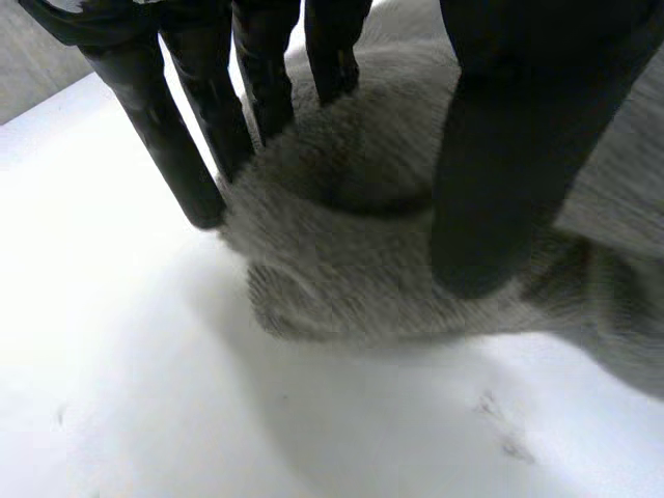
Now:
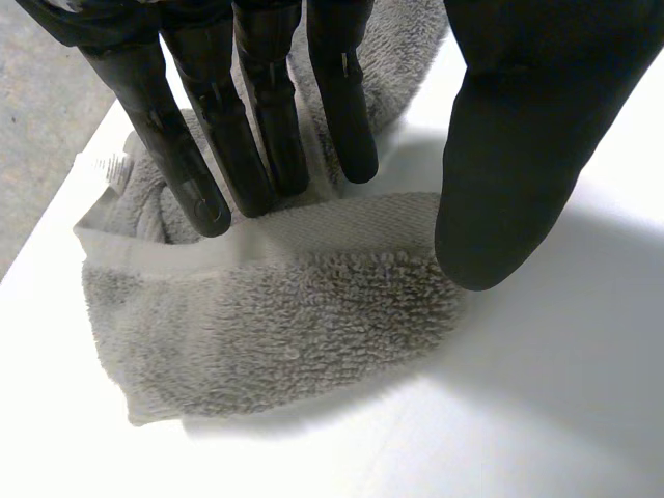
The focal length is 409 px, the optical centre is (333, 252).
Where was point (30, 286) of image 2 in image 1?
out of view
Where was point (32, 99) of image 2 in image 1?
out of view
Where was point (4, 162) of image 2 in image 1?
out of view
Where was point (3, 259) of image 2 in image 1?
out of view
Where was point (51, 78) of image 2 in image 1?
out of view
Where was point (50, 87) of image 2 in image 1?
out of view
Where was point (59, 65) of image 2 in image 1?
out of view
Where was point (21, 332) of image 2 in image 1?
out of view
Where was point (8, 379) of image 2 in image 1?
out of view
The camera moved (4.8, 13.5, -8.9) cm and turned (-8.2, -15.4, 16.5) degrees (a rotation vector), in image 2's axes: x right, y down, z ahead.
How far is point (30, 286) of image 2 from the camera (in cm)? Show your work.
Same point in image 1: out of view, so can't triangulate
Estimated depth ≈ 51.1 cm
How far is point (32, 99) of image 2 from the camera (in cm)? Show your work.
Same point in image 1: out of view, so can't triangulate
Estimated depth ≈ 63.7 cm
